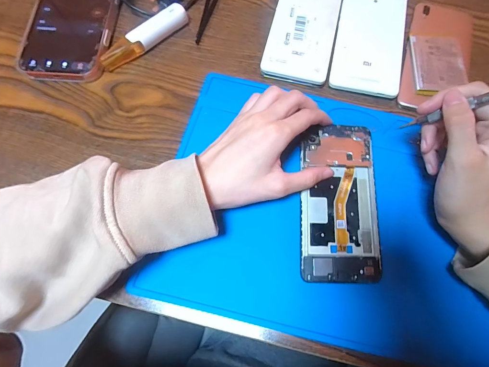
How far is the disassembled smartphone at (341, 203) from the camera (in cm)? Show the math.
Edge pixels: (340, 125), (340, 283)
Actual size parallel to the image plane: about 14.8 cm
Size in pixels = 283 - 125 = 158 px
Focal length: about 290 px
Distance from the camera = focal length * actual size / size in pixels = 290 * 14.8 / 158 = 27.2 cm
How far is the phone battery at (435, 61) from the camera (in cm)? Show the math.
Edge pixels: (433, 36), (433, 94)
Actual size parallel to the image plane: about 6.5 cm
Size in pixels = 94 - 36 = 58 px
Distance from the camera = focal length * actual size / size in pixels = 290 * 6.5 / 58 = 32.5 cm
